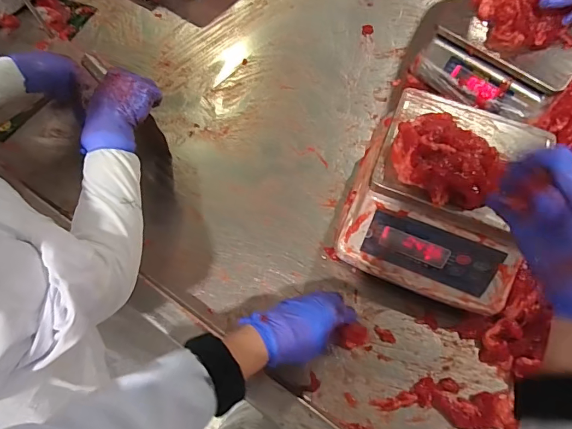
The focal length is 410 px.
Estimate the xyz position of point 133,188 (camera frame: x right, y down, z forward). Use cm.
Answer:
(-18.5, -3.3, 49.2)

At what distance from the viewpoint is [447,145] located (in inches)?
18.65

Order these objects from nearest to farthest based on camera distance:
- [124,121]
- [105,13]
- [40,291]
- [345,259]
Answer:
[40,291] → [124,121] → [345,259] → [105,13]

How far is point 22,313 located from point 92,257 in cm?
8.2

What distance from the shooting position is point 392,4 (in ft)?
2.77

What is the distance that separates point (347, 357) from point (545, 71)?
529mm

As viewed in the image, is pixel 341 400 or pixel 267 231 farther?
pixel 267 231

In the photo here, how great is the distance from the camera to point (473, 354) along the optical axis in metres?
0.57

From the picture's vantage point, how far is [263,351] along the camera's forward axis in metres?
0.43

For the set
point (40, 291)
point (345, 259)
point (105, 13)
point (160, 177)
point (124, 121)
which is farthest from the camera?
point (105, 13)

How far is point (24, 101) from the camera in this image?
0.71m

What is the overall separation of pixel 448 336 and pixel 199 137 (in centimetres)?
49.4

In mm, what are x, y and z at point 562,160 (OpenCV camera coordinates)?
(237, -47, 354)

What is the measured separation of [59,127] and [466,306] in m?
0.71

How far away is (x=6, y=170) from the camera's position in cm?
64.3

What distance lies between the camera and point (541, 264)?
1.194 feet

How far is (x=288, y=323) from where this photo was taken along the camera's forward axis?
1.486 feet

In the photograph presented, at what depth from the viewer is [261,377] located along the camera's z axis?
0.51 metres

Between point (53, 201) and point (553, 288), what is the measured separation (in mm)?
665

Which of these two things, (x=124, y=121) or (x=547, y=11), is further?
(x=547, y=11)

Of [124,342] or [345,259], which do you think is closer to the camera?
[345,259]

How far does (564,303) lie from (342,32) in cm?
65.0

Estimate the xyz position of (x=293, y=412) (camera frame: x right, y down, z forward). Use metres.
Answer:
(0.008, 0.232, 0.502)
